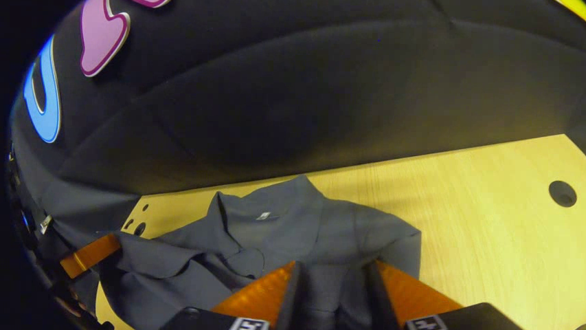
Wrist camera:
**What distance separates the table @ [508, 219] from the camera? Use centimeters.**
15.2

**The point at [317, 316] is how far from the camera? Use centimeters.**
15.3

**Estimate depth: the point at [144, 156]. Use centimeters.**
32.3

